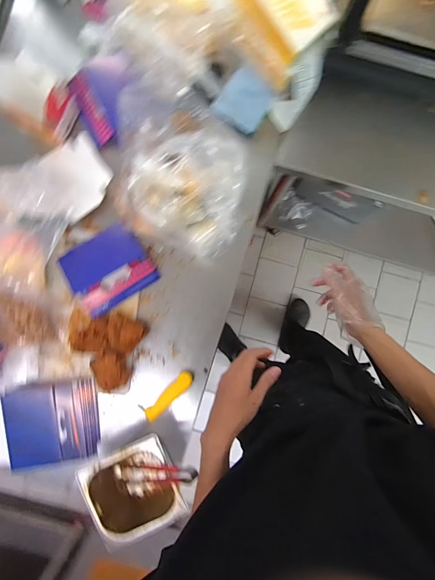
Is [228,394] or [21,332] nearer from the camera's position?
[228,394]

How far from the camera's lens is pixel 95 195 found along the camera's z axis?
70.0cm

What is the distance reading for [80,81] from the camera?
0.724 m

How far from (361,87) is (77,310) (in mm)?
866

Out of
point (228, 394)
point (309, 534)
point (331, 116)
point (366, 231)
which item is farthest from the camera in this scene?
point (366, 231)

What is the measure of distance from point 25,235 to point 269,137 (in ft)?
1.893

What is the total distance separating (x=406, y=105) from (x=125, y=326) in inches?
33.55

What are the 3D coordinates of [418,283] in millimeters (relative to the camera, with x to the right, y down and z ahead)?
(997, -32, 1542)

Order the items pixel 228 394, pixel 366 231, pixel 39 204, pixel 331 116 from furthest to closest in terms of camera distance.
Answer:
pixel 366 231 → pixel 331 116 → pixel 39 204 → pixel 228 394

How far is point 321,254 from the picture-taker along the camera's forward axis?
5.190 feet

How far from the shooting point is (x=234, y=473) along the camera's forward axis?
36.0cm

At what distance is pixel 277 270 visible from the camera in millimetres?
1582

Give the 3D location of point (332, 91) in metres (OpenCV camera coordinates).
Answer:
(0.287, -0.496, 0.775)

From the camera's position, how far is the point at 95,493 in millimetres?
629

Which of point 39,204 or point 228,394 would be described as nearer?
point 228,394

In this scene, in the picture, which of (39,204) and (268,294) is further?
(268,294)

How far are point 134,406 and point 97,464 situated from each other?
136mm

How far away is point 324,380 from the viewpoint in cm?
56.9

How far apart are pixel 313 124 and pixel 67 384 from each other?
0.896 meters

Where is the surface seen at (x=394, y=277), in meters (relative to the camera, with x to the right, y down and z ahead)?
(0.885, -0.061, 1.548)

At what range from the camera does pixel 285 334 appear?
1.567m

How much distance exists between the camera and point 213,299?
2.354 feet

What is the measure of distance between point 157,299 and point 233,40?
1.899 feet
